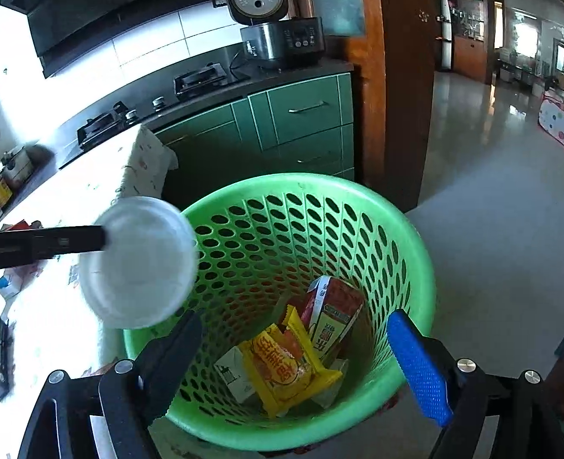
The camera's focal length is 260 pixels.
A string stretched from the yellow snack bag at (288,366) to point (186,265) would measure 15 cm.
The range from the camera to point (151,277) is 16 cm.
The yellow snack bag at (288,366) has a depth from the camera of 24 cm.
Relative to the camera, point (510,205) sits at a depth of 118 cm.
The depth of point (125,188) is 37 cm.
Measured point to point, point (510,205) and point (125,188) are 185 cm apart.
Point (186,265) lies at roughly 17 cm from the camera.
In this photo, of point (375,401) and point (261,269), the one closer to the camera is point (375,401).
